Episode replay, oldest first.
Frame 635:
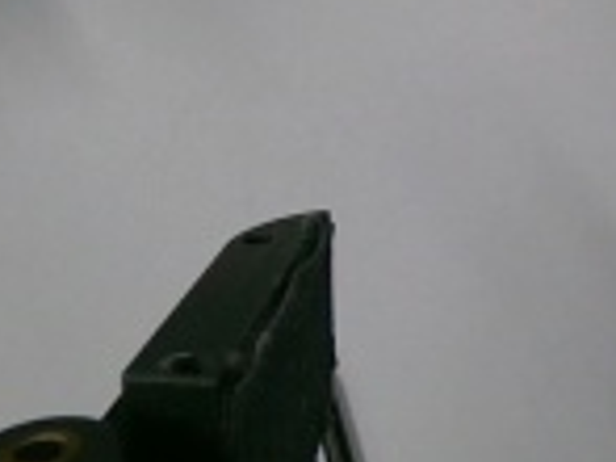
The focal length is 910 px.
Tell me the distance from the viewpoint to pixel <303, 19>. 254 millimeters
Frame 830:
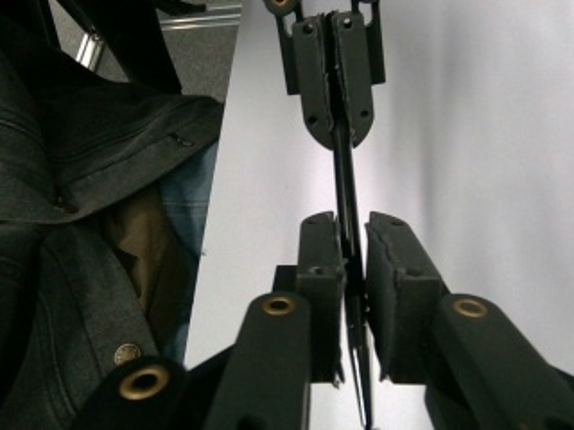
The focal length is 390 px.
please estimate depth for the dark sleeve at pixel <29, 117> 282 millimeters
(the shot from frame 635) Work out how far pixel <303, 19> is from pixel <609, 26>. 84 millimeters
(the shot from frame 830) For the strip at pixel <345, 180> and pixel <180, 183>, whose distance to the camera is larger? Pixel <180, 183>
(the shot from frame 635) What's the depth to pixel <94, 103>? 269 millimeters
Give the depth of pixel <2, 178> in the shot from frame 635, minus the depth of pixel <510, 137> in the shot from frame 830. 69 millimeters
